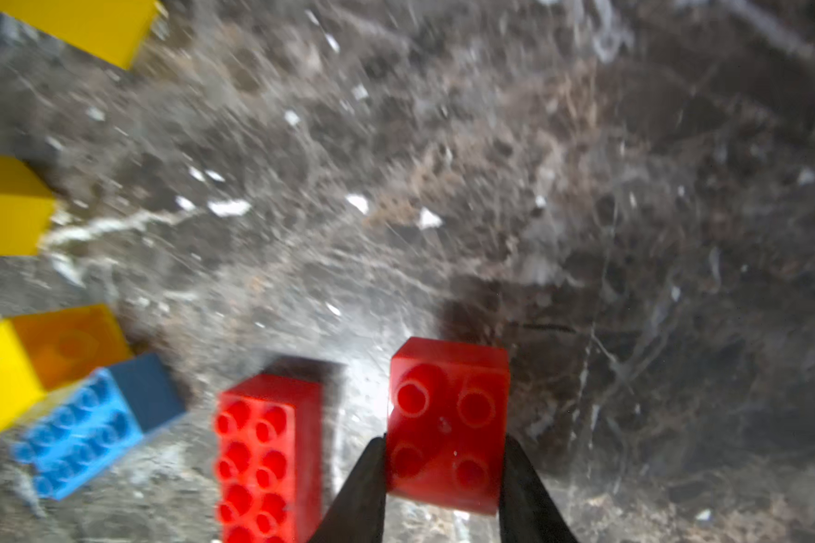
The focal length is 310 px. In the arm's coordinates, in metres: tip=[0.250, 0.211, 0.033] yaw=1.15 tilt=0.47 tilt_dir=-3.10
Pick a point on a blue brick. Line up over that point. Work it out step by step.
Blue brick: at (90, 430)
Where the gripper would land: (441, 450)
Offset right in the image ≈ -0.151 m
Offset up in the image ≈ -0.014 m, ignoring height (the point only appears above the landing spot because of the viewpoint)
Image right, in the arm's axes = (cos(yaw), sin(yaw)) = (cos(1.15), sin(1.15)) = (0.408, 0.913)
Image up, in the arm's axes = (-sin(yaw), cos(yaw)) = (-0.913, 0.408)
Move = offset right · image right + offset up · image up = -0.151 · (0.408, 0.913) + (-0.014) · (-0.913, 0.408) = (-0.049, -0.144) m
Goal = tip + move = (0.250, 0.211) + (-0.049, -0.144) = (0.201, 0.067) m
Distance to move = √((-0.049)² + (-0.144)²) = 0.152 m
Lined up already (within 0.02 m)? 0.152 ≥ 0.02, so no
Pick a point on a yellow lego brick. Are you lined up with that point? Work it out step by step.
Yellow lego brick: at (100, 19)
Where the gripper would land: (441, 450)
Offset right in the image ≈ -0.134 m
Offset up in the image ≈ 0.138 m
Image right, in the arm's axes = (cos(yaw), sin(yaw)) = (cos(1.15), sin(1.15)) = (0.408, 0.913)
Image up, in the arm's axes = (-sin(yaw), cos(yaw)) = (-0.913, 0.408)
Move = offset right · image right + offset up · image up = -0.134 · (0.408, 0.913) + 0.138 · (-0.913, 0.408) = (-0.181, -0.066) m
Goal = tip + move = (0.250, 0.211) + (-0.181, -0.066) = (0.069, 0.145) m
Distance to move = √((-0.181)² + (-0.066)²) = 0.193 m
Lined up (within 0.02 m)? 0.193 ≥ 0.02, so no
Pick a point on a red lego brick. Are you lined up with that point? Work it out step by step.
Red lego brick: at (448, 382)
Where the gripper would land: (441, 450)
Offset right in the image ≈ 0.003 m
Offset up in the image ≈ 0.022 m
Image right, in the arm's axes = (cos(yaw), sin(yaw)) = (cos(1.15), sin(1.15)) = (0.408, 0.913)
Image up, in the arm's axes = (-sin(yaw), cos(yaw)) = (-0.913, 0.408)
Move = offset right · image right + offset up · image up = 0.003 · (0.408, 0.913) + 0.022 · (-0.913, 0.408) = (-0.019, 0.012) m
Goal = tip + move = (0.250, 0.211) + (-0.019, 0.012) = (0.231, 0.223) m
Distance to move = √((-0.019)² + 0.012²) = 0.022 m
Lined up (within 0.02 m)? 0.022 ≥ 0.02, so no
